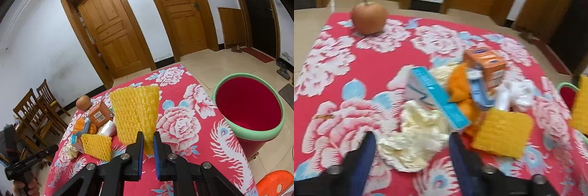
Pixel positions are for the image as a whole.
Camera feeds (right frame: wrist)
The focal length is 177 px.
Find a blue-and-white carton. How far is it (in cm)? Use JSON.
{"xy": [434, 98], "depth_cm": 17.9}
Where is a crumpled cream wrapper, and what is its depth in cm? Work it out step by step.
Location: (417, 139)
Edges: (393, 168), (435, 109)
Span in the image = √((435 − 393)² + (168 − 109)²) = 72 px
Real span ≈ 7.3 cm
Distance from the camera = focal length × real span ÷ span in the image = 177 × 7.3 ÷ 72 = 17.9 cm
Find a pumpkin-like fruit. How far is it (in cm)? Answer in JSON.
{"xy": [368, 18], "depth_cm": 28.8}
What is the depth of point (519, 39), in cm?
200.4
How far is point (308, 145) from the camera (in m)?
0.162
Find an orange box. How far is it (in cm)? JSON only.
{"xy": [486, 67], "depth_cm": 20.7}
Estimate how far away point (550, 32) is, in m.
2.152
